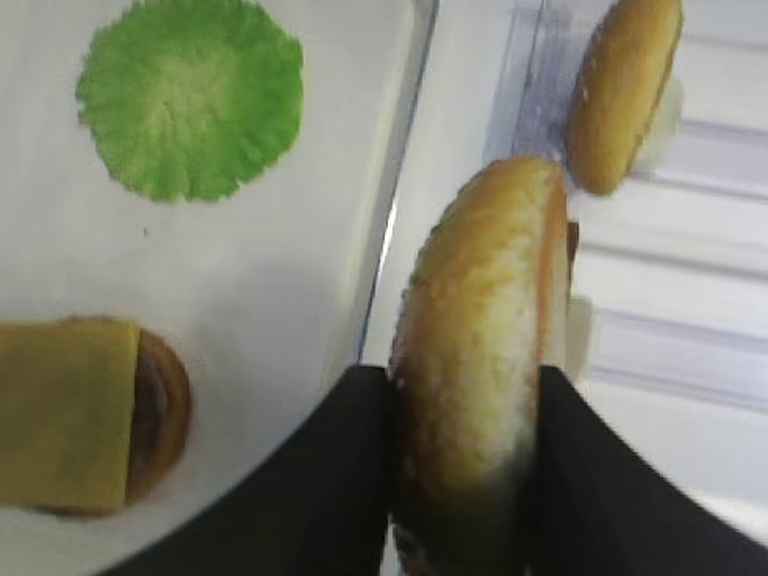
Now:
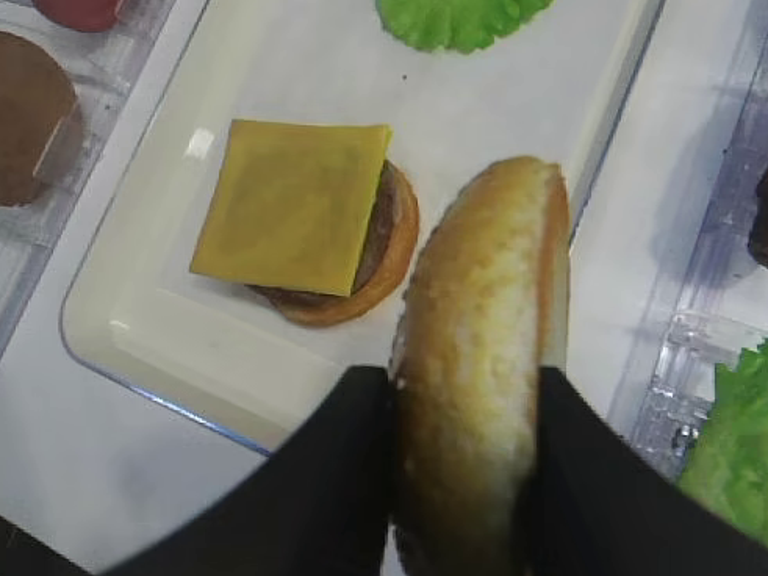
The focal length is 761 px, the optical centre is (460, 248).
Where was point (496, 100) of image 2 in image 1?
[249, 252]
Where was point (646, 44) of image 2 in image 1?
[390, 187]
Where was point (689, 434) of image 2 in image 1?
hidden
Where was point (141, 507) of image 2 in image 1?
out of view
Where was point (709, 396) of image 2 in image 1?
hidden
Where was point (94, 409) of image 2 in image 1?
out of view
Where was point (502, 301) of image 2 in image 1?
moved
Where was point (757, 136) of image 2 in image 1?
hidden
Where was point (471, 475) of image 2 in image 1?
moved
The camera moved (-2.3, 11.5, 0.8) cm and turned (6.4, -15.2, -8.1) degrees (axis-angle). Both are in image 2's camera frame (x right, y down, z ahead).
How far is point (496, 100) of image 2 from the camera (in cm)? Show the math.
Match in image 1: (249, 252)
Lens distortion: small
With the camera's turn undone = (249, 252) rotated by (-6.4, 15.2, 8.1) degrees = (451, 321)
Parallax in y = 321 - 100 = 221 px
Pixels from centre = 321 - 248 = 73 px
Depth = (focal length * move down - pixels from centre * move ahead) / parallax = (761 * 11.5 - 73 * 0.8) / 221 = (8751.5 - 58.4) / 221 = 8693.1 / 221 = 39.3 cm
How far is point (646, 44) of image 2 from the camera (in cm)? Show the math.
Match in image 1: (390, 187)
Lens distortion: small
With the camera's turn undone = (390, 187) rotated by (-6.4, 15.2, 8.1) degrees = (596, 277)
Parallax in y = 277 - 44 = 233 px
Pixels from centre = 277 - 248 = 29 px
Depth = (focal length * move down - pixels from centre * move ahead) / parallax = (761 * 11.5 - 29 * 0.8) / 233 = (8751.5 - 23.2) / 233 = 8728.3 / 233 = 37.5 cm
